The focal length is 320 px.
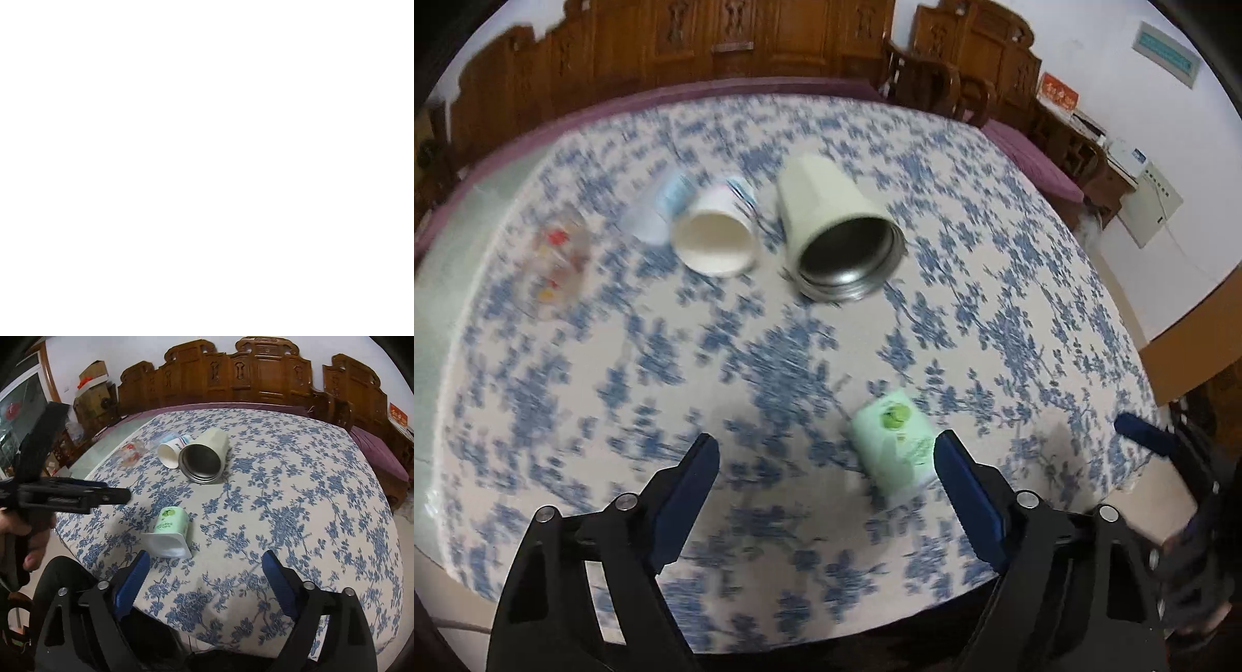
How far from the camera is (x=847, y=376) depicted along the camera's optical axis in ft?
0.80

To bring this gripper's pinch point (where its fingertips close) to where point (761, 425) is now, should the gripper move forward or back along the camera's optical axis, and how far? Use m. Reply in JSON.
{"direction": "forward", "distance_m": 0.086}

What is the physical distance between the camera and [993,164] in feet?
1.65

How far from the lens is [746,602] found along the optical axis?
157 mm

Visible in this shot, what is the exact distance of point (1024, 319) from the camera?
308mm

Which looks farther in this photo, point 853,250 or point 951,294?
point 951,294

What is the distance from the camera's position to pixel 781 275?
27.7 cm

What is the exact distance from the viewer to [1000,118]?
1.05 m

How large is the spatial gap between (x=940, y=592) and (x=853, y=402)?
0.548ft

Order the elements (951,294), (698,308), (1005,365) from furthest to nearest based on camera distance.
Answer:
(951,294) → (1005,365) → (698,308)

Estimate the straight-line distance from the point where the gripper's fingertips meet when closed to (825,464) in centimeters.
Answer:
9.2

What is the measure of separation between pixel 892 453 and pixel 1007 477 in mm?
133

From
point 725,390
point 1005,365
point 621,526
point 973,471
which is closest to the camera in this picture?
point 621,526

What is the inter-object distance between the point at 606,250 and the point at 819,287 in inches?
9.08

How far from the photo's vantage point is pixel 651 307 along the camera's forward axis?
9.57 inches

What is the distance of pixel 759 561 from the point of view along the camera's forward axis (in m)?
0.17

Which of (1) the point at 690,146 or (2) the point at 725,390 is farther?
(1) the point at 690,146

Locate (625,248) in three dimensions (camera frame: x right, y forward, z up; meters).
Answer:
(-0.209, 0.268, 0.107)

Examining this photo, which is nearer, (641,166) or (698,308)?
(698,308)

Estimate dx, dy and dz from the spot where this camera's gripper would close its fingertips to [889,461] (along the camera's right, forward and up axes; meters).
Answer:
(0.036, 0.044, -0.029)

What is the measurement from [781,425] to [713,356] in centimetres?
7.4

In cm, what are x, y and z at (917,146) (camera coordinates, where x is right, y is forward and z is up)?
(15.9, 46.0, 36.1)

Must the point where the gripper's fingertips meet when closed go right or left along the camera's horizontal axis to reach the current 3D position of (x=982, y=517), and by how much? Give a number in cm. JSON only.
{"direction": "right", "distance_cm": 4.4}

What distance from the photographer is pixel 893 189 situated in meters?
0.37

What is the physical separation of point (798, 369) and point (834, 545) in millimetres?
131

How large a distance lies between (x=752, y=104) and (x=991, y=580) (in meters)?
0.77

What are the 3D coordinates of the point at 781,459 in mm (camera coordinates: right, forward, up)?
(-32, 208, -74)
